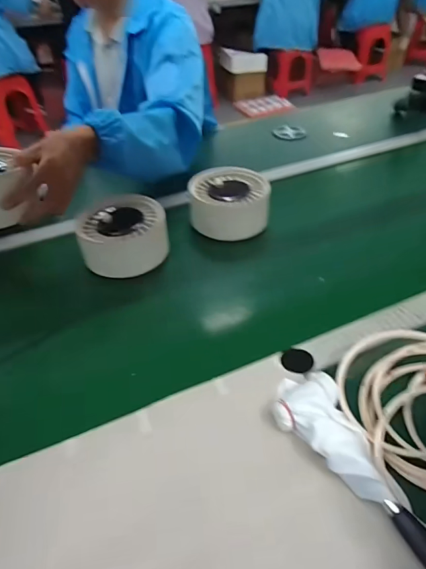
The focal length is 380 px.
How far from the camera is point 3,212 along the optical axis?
1.728 ft

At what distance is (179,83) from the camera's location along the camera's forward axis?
77.3cm

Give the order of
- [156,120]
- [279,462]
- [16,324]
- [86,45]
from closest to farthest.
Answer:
[279,462], [156,120], [16,324], [86,45]

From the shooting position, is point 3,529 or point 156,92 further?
point 156,92

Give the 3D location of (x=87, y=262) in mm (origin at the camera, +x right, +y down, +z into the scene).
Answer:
(-200, -35, 608)

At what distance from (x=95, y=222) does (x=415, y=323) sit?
50.1 centimetres

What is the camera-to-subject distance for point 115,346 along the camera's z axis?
2.341 ft

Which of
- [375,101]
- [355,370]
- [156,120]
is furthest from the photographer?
[375,101]

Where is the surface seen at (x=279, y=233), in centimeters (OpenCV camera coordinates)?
(17.9, -13.7, 103.4)

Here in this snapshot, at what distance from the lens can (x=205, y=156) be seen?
1.069 metres

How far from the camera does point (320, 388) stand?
0.407 metres

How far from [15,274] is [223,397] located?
0.557 m

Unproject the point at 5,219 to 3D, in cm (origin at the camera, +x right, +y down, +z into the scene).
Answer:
(-29.0, -9.1, 53.5)

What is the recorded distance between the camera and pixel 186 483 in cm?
38.9

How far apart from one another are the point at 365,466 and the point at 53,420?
516 mm

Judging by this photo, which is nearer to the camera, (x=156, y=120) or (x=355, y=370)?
(x=355, y=370)

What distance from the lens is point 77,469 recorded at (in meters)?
0.392

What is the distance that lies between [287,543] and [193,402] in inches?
6.29

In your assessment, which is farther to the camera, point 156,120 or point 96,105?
point 96,105

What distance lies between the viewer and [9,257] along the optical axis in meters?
0.757

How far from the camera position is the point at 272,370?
457 millimetres

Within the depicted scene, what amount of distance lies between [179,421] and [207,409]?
3.4cm

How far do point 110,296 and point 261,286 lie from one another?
31.9cm
